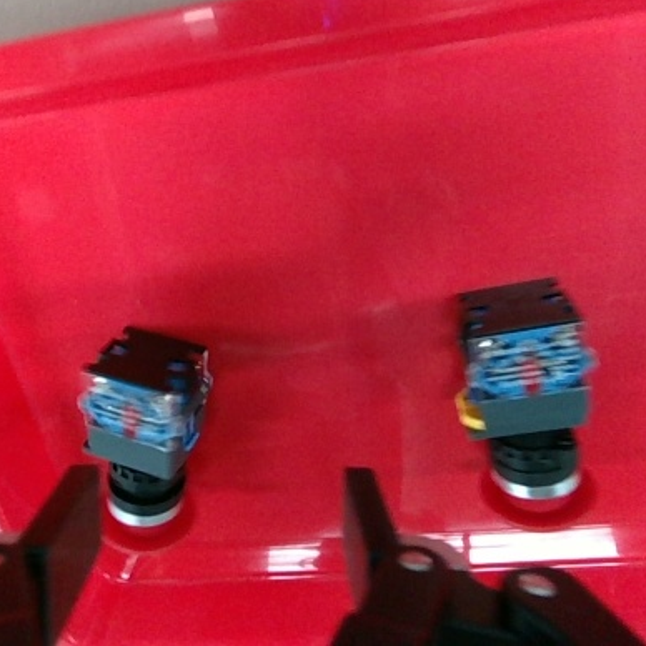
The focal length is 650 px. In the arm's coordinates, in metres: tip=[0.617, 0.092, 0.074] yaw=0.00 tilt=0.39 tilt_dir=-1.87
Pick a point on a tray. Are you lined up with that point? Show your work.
Tray: at (268, 178)
Spot straight below the gripper: (259, 325)
Offset right in the picture ~ 0.004 m
Offset up in the picture ~ 0.057 m
Picture right, in the arm's axes = (cos(yaw), sin(yaw)) = (cos(0.00), sin(0.00)) = (1.000, 0.000)
Picture up, in the arm's axes = (-sin(yaw), cos(yaw)) = (0.000, 1.000)
Move = offset right * picture right + offset up * picture up = 0.004 * (1.000, 0.000) + 0.057 * (0.000, 1.000) = (0.004, 0.057) m
Goal = tip + move = (0.617, 0.092) + (0.004, 0.057) = (0.621, 0.149) m
Length of the move = sqrt(0.004**2 + 0.057**2) = 0.057 m
Lined up (within 0.02 m)? 0.057 >= 0.02, so no
